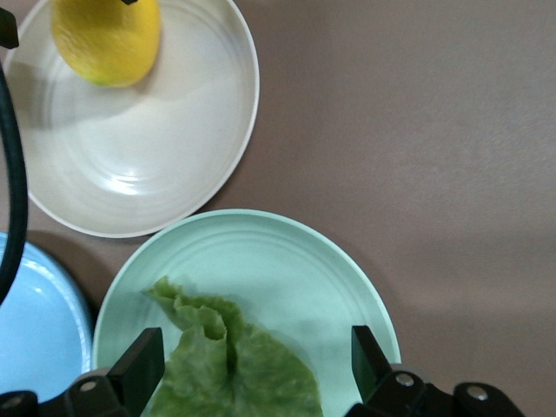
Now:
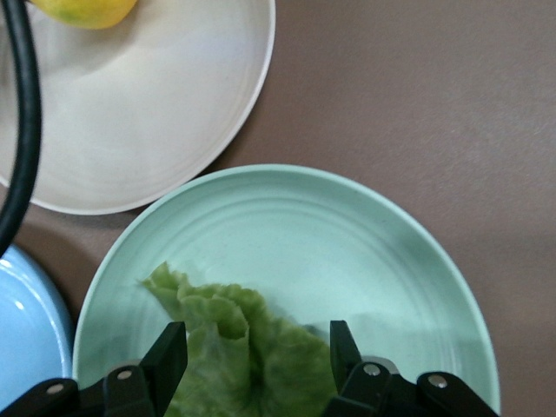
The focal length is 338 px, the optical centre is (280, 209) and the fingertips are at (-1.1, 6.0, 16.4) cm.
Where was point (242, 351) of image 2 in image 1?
[221, 349]
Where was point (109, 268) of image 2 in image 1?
[122, 280]
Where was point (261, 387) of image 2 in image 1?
[235, 374]
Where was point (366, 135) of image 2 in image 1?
[327, 183]
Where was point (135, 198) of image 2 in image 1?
[144, 226]
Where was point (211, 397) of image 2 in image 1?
[197, 380]
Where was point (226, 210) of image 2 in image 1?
[215, 237]
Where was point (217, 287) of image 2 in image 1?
[205, 297]
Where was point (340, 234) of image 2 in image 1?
[301, 262]
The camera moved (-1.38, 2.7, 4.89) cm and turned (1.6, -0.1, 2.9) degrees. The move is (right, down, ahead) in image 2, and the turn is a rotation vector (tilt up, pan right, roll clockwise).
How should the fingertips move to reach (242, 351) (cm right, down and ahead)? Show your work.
In image 1: (221, 349)
Lens distortion: small
With the camera's turn undone = (221, 349) rotated by (-1.6, 0.1, -2.9) degrees = (228, 363)
Shift in x = 228 - 242 = -14 px
Pixels from centre = 228 - 280 = -52 px
Depth = (focal length · move right - pixels from centre · move ahead) / shift = (338 · (-1.38) - (-52) · 4.89) / (-14) = (-466.44 - (-254.28)) / (-14) = -212.16 / (-14) = 15.2 cm
Right of the camera = (x - centre x) · depth / focal length = (242 - 280) · 15.2 / 338 = -1.7 cm
Down from the camera = (y - centre y) · depth / focal length = (351 - 209) · 15.2 / 338 = 6.4 cm
From the fingertips = (right, down, depth) - fingertips = (-1.7, 6.4, 15.2) - (-1.1, 6.0, 16.4) = (-0.6, 0.4, -1.2) cm
If I closed now, would that point be between the fingertips? yes
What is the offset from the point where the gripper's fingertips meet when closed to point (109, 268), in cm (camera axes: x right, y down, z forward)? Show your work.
In image 1: (122, 280)
Lens distortion: small
With the camera's turn undone = (122, 280) rotated by (-1.6, 0.1, -2.9) degrees = (126, 298)
Shift in y = 298 - 268 = 30 px
Pixels from centre = 298 - 209 = 89 px
Depth = (focal length · move down - pixels from centre · move ahead) / shift = (338 · 2.7 - 89 · 4.89) / 30 = (912.6 - 435.21) / 30 = 477.39 / 30 = 15.9 cm
Right of the camera = (x - centre x) · depth / focal length = (109 - 280) · 15.9 / 338 = -8.0 cm
Down from the camera = (y - centre y) · depth / focal length = (268 - 209) · 15.9 / 338 = 2.8 cm
From the fingertips = (right, down, depth) - fingertips = (-8.0, 2.8, 15.9) - (-1.1, 6.0, 16.4) = (-6.9, -3.2, -0.5) cm
If I closed now, would that point be between the fingertips? no
